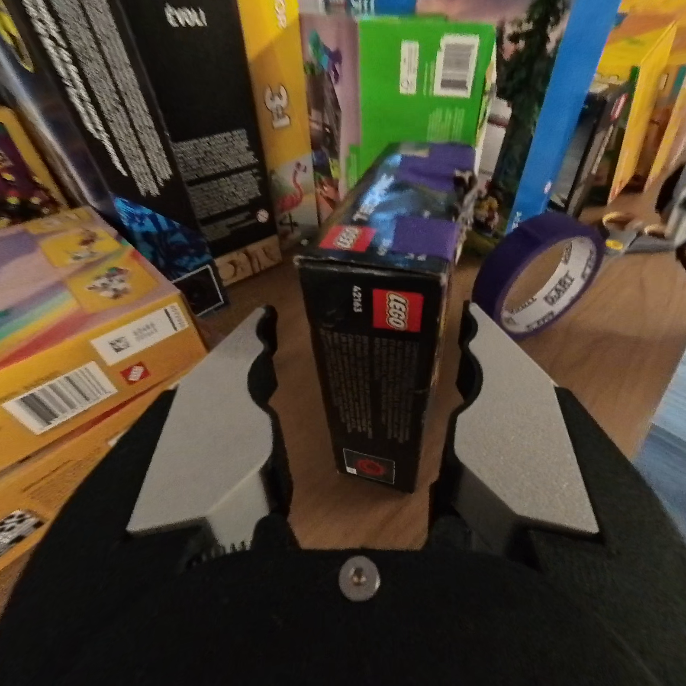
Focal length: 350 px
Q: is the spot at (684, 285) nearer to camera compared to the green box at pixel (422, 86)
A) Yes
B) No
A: B) No
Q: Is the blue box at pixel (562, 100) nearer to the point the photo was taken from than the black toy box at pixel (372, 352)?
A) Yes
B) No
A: B) No
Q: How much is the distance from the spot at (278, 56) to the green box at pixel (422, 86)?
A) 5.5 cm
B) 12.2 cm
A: B) 12.2 cm
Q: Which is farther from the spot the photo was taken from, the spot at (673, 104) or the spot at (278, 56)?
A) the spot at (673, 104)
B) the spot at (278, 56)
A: A) the spot at (673, 104)
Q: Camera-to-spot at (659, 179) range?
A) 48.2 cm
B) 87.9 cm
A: A) 48.2 cm
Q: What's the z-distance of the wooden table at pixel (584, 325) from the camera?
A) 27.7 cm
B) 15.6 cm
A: A) 27.7 cm
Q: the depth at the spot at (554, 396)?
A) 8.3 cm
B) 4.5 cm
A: A) 8.3 cm
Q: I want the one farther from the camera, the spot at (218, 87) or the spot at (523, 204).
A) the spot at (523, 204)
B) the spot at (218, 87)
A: A) the spot at (523, 204)
